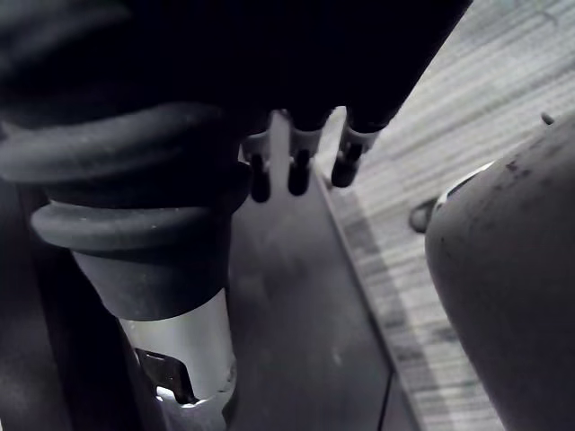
(1) Is the surface at [570, 167] or is the surface at [25, 342] the farther one from the camera?
(A) the surface at [25, 342]
(B) the surface at [570, 167]
Solution: A
(2) which is nearer, the surface at [499, 86] or the surface at [228, 401]
(A) the surface at [499, 86]
(B) the surface at [228, 401]
Solution: B
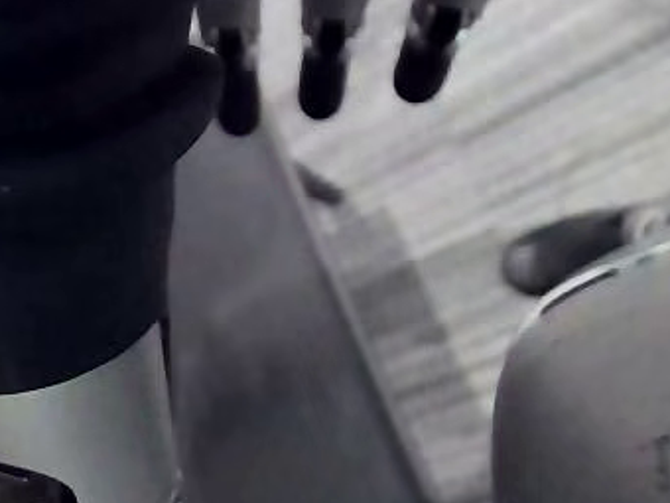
(3) Is the surface at [643, 148] or is the surface at [58, 221] the farther one from the camera?
(A) the surface at [643, 148]
(B) the surface at [58, 221]
Solution: A
(4) which is nearer, the surface at [493, 194] or the surface at [60, 314]
(A) the surface at [60, 314]
(B) the surface at [493, 194]
Solution: A
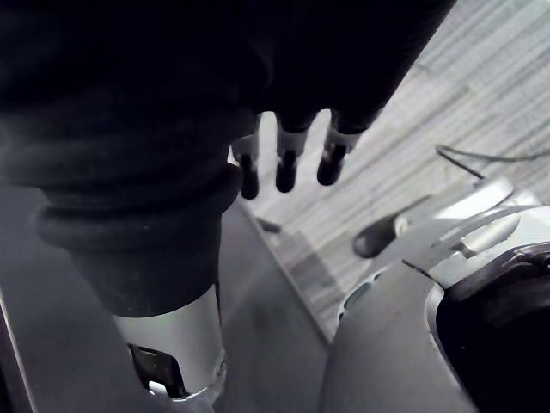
(5) Is the surface at [137, 339] or is the surface at [503, 268] the farther one from the camera?
(A) the surface at [503, 268]
(B) the surface at [137, 339]
Solution: A
(6) which is nearer, the surface at [108, 104] or the surface at [412, 158]
(A) the surface at [412, 158]
(B) the surface at [108, 104]
Solution: B
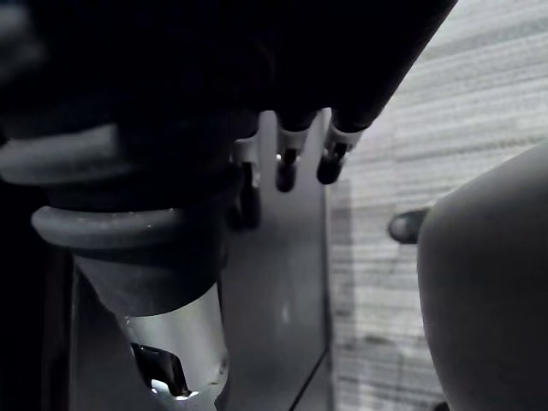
(7) Is the surface at [339, 232] or is the surface at [527, 345] the farther one from the camera?
(A) the surface at [527, 345]
(B) the surface at [339, 232]
Solution: B
(8) which is nearer, the surface at [98, 355] or the surface at [157, 213]
(A) the surface at [98, 355]
(B) the surface at [157, 213]
Solution: B
